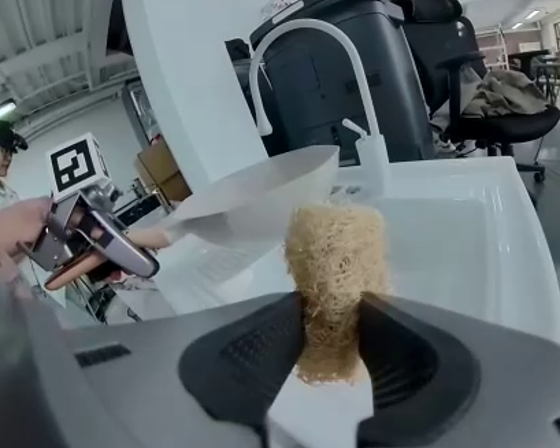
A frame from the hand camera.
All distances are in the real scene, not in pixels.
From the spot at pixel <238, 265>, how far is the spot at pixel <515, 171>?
Approximately 55.3 centimeters.
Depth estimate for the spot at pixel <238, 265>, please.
44.9 centimeters or so.
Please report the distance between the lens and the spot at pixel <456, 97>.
Somewhere near 52.3 centimeters.
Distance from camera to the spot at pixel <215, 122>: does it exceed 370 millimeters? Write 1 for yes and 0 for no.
1
